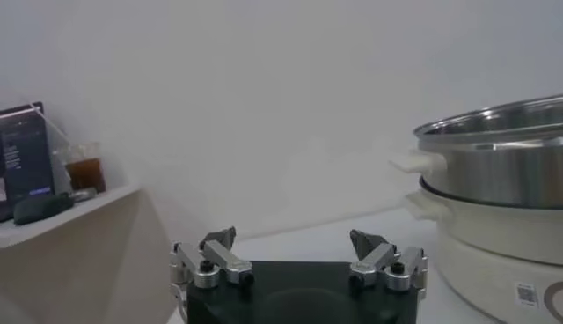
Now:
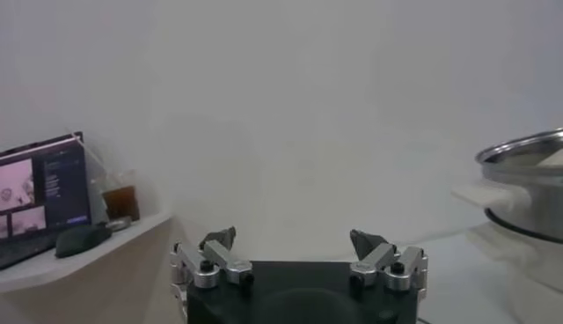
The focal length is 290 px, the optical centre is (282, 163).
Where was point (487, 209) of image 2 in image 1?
[421, 179]
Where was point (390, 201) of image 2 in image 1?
[348, 175]
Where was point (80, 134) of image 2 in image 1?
[40, 105]
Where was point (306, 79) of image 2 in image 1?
[271, 55]
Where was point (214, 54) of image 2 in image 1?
[179, 26]
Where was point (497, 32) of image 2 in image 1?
[451, 15]
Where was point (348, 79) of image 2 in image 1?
[312, 56]
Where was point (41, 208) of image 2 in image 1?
[1, 180]
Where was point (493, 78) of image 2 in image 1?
[445, 60]
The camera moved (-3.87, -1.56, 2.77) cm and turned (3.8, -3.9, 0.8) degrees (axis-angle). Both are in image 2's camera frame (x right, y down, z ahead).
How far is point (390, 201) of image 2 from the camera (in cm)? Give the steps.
Match in image 1: (348, 175)
Lens distortion: small
Corrected for the turn = (348, 175) rotated by (-3.8, 3.9, -0.8) degrees = (370, 194)
Disparity in x = 370 − 390 = -20 px
Pixels from centre = 370 − 282 = 88 px
Depth = (focal length × move right − pixels from centre × move ahead) / disparity = (290 × (-3.87) − 88 × 2.77) / (-20) = (-1122.3 − 243.76) / (-20) = -1366.06 / (-20) = 68.3 cm
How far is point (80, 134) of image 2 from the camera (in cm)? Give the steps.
Match in image 1: (40, 105)
Lens distortion: small
Corrected for the turn = (40, 105) rotated by (-3.8, 3.9, -0.8) degrees = (73, 130)
Disparity in x = 73 − 80 = -7 px, too small to triangulate
Estimated depth ≈ 76.1 cm
